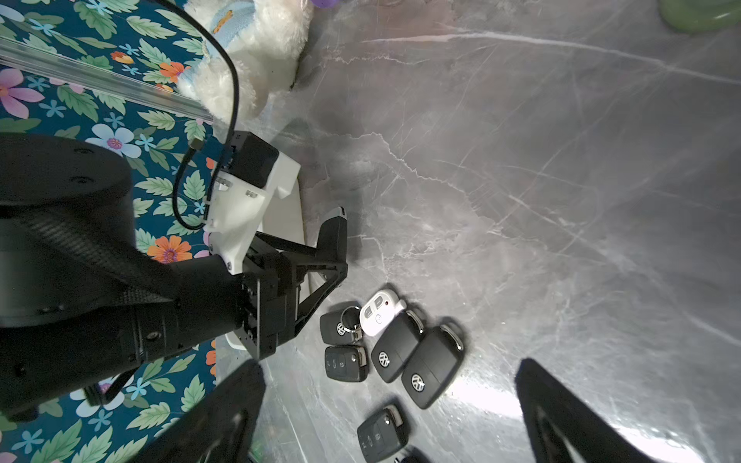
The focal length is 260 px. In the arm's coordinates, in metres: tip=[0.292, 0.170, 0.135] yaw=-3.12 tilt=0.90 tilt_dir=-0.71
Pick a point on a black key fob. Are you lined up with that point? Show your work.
Black key fob: pixel (400, 340)
Where the gripper would land if it went straight down: (501, 313)
Error right in the image ≈ -0.082 m
Error up in the image ≈ -0.032 m
Image right, in the arm's axes = (cos(yaw), sin(yaw)) = (cos(-3.12), sin(-3.12)) = (-1.000, -0.022)
Image up, in the arm's axes = (-sin(yaw), cos(yaw)) = (0.022, -1.000)
Move = error right × image right + error up × image up = -0.082 × (-1.000, -0.022) + (-0.032) × (0.022, -1.000) = (0.081, 0.034) m
New position = tip + move = (0.292, 0.170) + (0.081, 0.034) = (0.373, 0.204) m
Distance to move = √(0.081² + 0.034²) = 0.088 m
Lined up (within 0.02 m)? 0.088 ≥ 0.02, so no
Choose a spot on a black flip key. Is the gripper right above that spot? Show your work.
Black flip key: pixel (340, 330)
Where the gripper would land if it went straight down: (501, 313)
Error right in the image ≈ -0.162 m
Error up in the image ≈ -0.040 m
Image right, in the arm's axes = (cos(yaw), sin(yaw)) = (cos(-3.12), sin(-3.12)) = (-1.000, -0.022)
Image up, in the arm's axes = (-sin(yaw), cos(yaw)) = (0.022, -1.000)
Move = error right × image right + error up × image up = -0.162 × (-1.000, -0.022) + (-0.040) × (0.022, -1.000) = (0.161, 0.044) m
New position = tip + move = (0.292, 0.170) + (0.161, 0.044) = (0.453, 0.214) m
Distance to move = √(0.161² + 0.044²) = 0.167 m
Lined up (within 0.02 m)? 0.167 ≥ 0.02, so no
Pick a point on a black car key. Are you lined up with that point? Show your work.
Black car key: pixel (436, 359)
Where the gripper would land if it went straight down: (501, 313)
Error right in the image ≈ -0.045 m
Error up in the image ≈ -0.038 m
Image right, in the arm's axes = (cos(yaw), sin(yaw)) = (cos(-3.12), sin(-3.12)) = (-1.000, -0.022)
Image up, in the arm's axes = (-sin(yaw), cos(yaw)) = (0.022, -1.000)
Move = error right × image right + error up × image up = -0.045 × (-1.000, -0.022) + (-0.038) × (0.022, -1.000) = (0.044, 0.039) m
New position = tip + move = (0.292, 0.170) + (0.044, 0.039) = (0.336, 0.209) m
Distance to move = √(0.044² + 0.039²) = 0.059 m
Lined up (within 0.02 m)? 0.059 ≥ 0.02, so no
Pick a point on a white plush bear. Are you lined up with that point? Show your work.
White plush bear: pixel (261, 29)
Where the gripper would land if it went straight down: (501, 313)
Error right in the image ≈ -0.227 m
Error up in the image ≈ 0.279 m
Image right, in the arm's axes = (cos(yaw), sin(yaw)) = (cos(-3.12), sin(-3.12)) = (-1.000, -0.022)
Image up, in the arm's axes = (-sin(yaw), cos(yaw)) = (0.022, -1.000)
Move = error right × image right + error up × image up = -0.227 × (-1.000, -0.022) + 0.279 × (0.022, -1.000) = (0.233, -0.274) m
New position = tip + move = (0.292, 0.170) + (0.233, -0.274) = (0.525, -0.104) m
Distance to move = √(0.233² + (-0.274)²) = 0.360 m
Lined up (within 0.02 m)? 0.360 ≥ 0.02, so no
